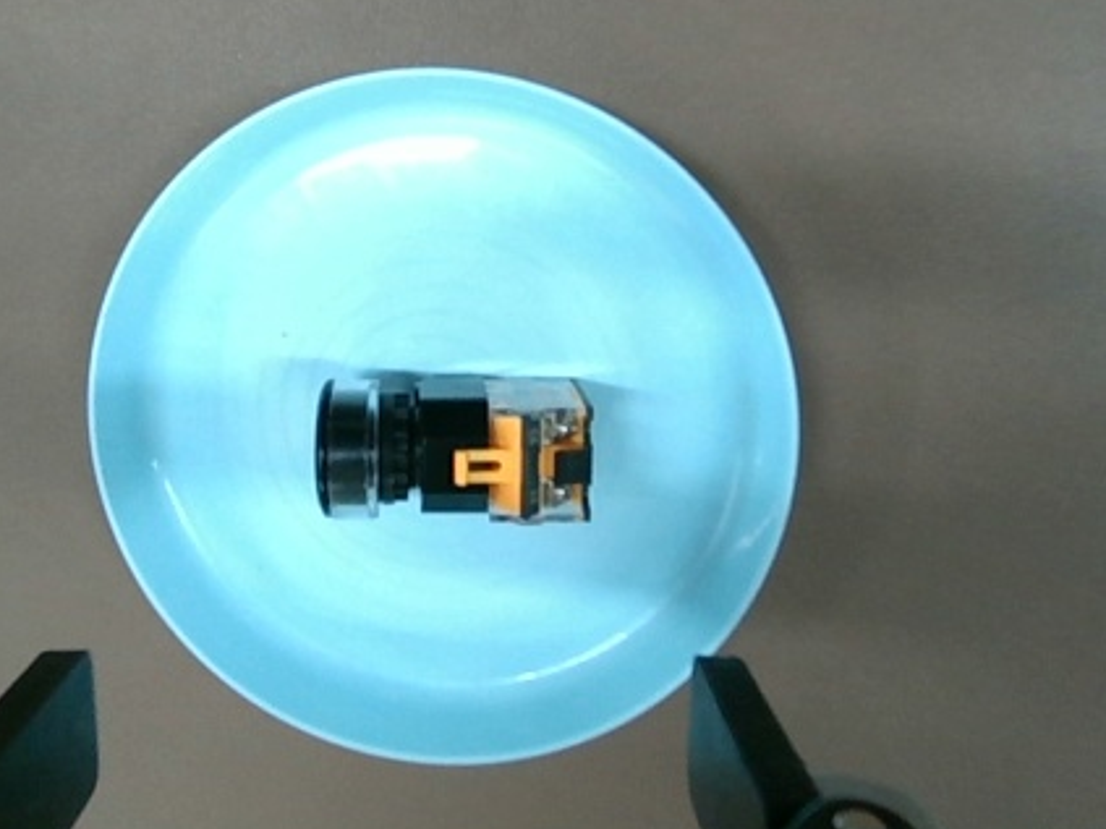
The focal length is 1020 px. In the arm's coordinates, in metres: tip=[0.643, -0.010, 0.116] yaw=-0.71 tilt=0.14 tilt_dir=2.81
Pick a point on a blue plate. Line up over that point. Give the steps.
Blue plate: pixel (239, 268)
Going straight down, the gripper lands at: (460, 529)
Gap right in the picture ≈ -0.063 m
Gap up in the picture ≈ 0.064 m
Picture right, in the arm's axes = (cos(yaw), sin(yaw)) = (cos(-0.71), sin(-0.71)) = (0.758, -0.652)
Picture up, in the arm's axes = (-sin(yaw), cos(yaw)) = (0.652, 0.758)
Move = gap right × picture right + gap up × picture up = -0.063 × (0.758, -0.652) + 0.064 × (0.652, 0.758) = (-0.006, 0.090) m
Goal = tip + move = (0.643, -0.010) + (-0.006, 0.090) = (0.637, 0.080) m
Length of the move = √((-0.006)² + 0.090²) = 0.090 m
Already lined up (within 0.02 m)? 0.090 ≥ 0.02, so no
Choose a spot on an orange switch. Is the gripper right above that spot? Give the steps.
Orange switch: pixel (453, 448)
Going straight down, the gripper lands at: (460, 529)
Gap right in the picture ≈ -0.001 m
Gap up in the picture ≈ 0.023 m
Picture right, in the arm's axes = (cos(yaw), sin(yaw)) = (cos(-0.71), sin(-0.71)) = (0.758, -0.652)
Picture up, in the arm's axes = (-sin(yaw), cos(yaw)) = (0.652, 0.758)
Move = gap right × picture right + gap up × picture up = -0.001 × (0.758, -0.652) + 0.023 × (0.652, 0.758) = (0.014, 0.018) m
Goal = tip + move = (0.643, -0.010) + (0.014, 0.018) = (0.657, 0.008) m
Length of the move = √(0.014² + 0.018²) = 0.023 m
Lined up (within 0.02 m)? 0.023 ≥ 0.02, so no
